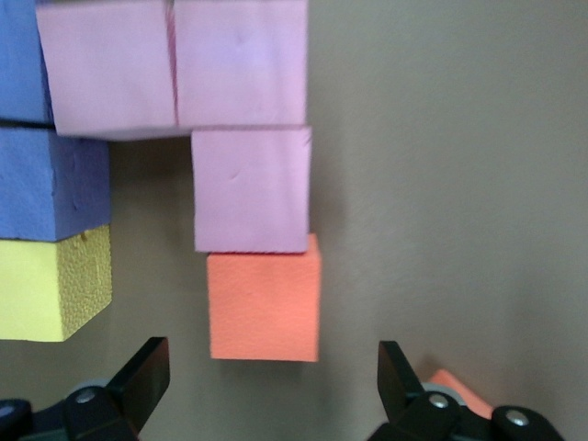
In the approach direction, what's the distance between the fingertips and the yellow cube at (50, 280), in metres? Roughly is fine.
around 0.03 m

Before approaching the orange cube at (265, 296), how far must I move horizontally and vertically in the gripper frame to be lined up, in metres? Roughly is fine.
0.01 m left; 0.02 m up

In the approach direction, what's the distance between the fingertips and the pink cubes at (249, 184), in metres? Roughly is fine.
around 0.02 m

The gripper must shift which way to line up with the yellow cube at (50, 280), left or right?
left

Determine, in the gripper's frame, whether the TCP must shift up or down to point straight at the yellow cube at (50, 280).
up

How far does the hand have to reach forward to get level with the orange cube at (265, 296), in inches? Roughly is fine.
around 1 in

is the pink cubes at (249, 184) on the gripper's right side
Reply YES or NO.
NO

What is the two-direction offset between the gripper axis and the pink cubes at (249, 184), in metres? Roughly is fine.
0.01 m left; 0.08 m up

